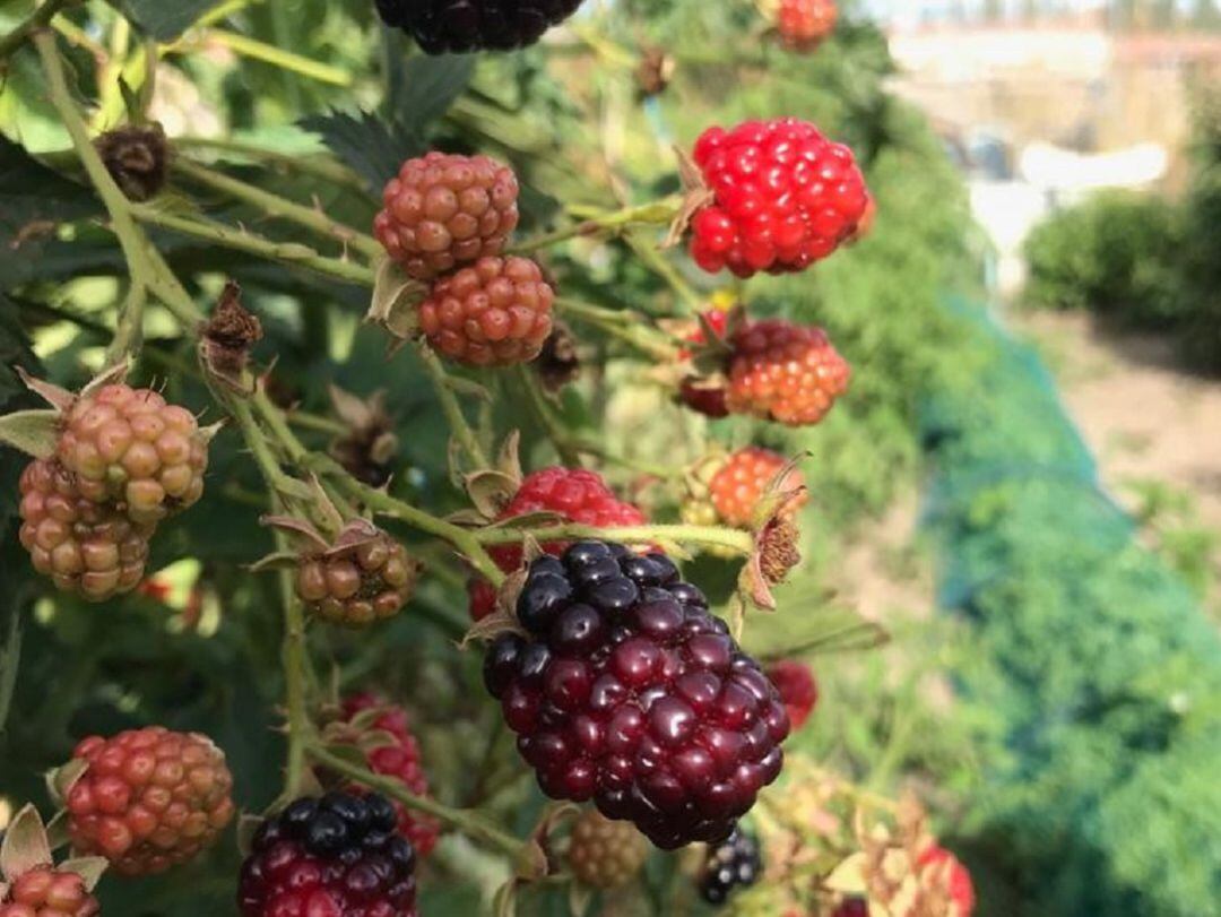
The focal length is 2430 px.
Q1. Could a parallel gripper set to 0.036 m close around the dark purple blackberry near (635, 694)? Format: JSON
A1. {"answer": true}

Q2. What is the depth value of the unripe green blackberry near (135, 452)? In m, please. No need to be exact. Format: JSON
A2. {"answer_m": 0.20}

Q3. How long would a straight line from the berry stem near (625, 536) to the unripe green blackberry near (135, 452) be? In m, please. No need to be exact. Format: JSON
A3. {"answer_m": 0.05}

Q4. Tell me if the unripe green blackberry near (135, 452) would slide into a 0.03 m opening without touching the sides. Format: JSON
A4. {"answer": true}

